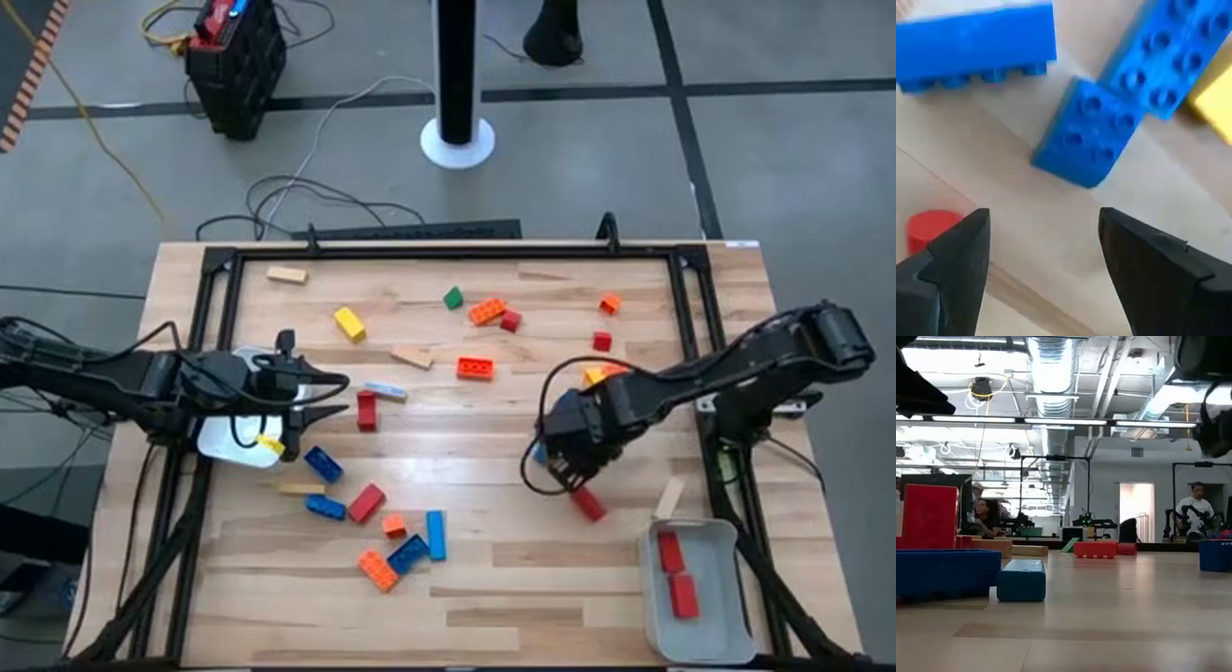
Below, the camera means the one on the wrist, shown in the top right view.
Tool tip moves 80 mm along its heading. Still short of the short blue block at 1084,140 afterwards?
nope

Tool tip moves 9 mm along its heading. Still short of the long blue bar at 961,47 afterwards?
yep

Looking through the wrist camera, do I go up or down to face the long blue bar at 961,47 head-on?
up

